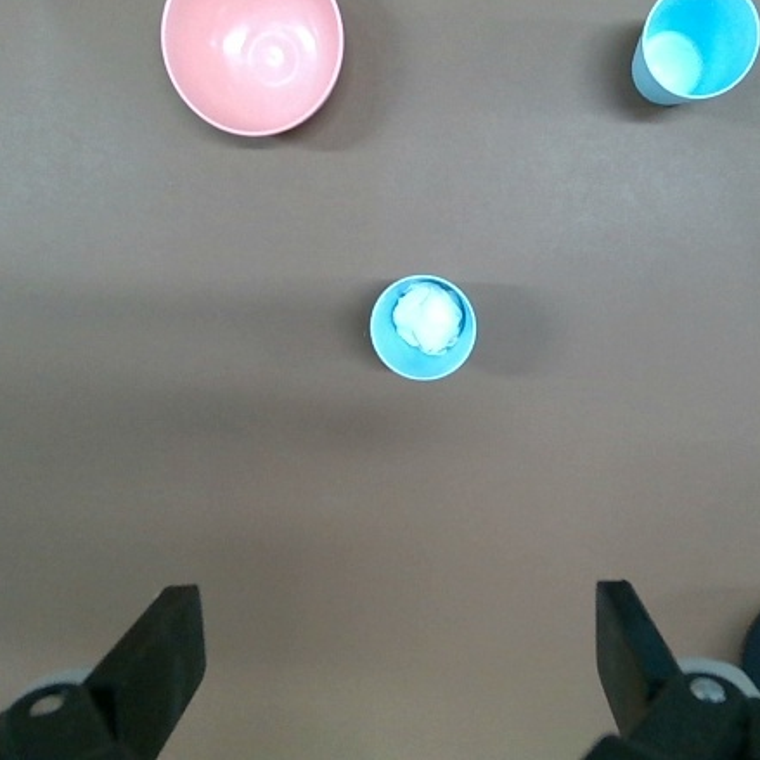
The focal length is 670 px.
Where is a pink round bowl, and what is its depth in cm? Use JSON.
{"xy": [251, 37], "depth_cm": 51.6}
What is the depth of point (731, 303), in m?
0.544
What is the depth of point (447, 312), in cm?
53.8
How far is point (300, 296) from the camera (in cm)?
56.3
